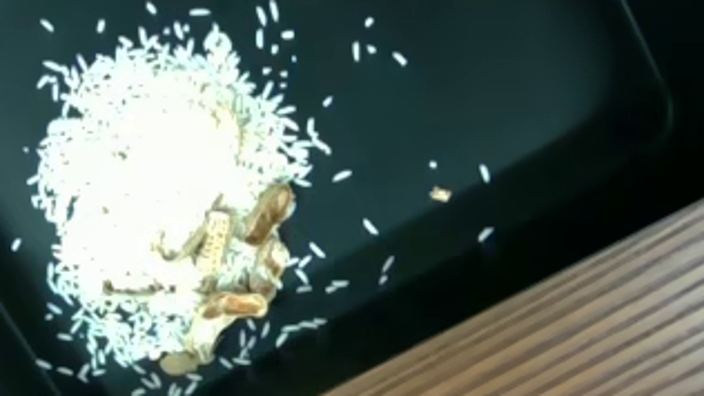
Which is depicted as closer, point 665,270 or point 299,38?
point 299,38

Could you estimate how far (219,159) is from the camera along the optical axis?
25.6 centimetres

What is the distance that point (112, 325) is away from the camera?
26.5cm

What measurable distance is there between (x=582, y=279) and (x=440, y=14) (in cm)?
10.8

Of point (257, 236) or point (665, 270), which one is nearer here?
point (257, 236)

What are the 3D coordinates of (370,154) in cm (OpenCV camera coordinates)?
(0.6, -1.5, 26.6)

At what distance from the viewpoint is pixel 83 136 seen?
254 mm

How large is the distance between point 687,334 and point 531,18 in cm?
12.8

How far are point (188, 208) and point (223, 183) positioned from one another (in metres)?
0.016

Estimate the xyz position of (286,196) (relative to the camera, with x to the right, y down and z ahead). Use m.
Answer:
(-0.024, 0.000, 0.262)

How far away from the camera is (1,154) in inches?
9.99

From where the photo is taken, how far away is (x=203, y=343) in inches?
10.45

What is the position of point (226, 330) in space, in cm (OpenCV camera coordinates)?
(-4.8, 5.0, 27.0)

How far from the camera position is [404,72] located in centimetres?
26.3

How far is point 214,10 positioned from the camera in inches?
10.02

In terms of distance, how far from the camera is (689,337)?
287 mm

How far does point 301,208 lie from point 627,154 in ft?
0.369

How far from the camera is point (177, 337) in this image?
0.874 feet

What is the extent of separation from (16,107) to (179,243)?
0.079m

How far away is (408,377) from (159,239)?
108mm
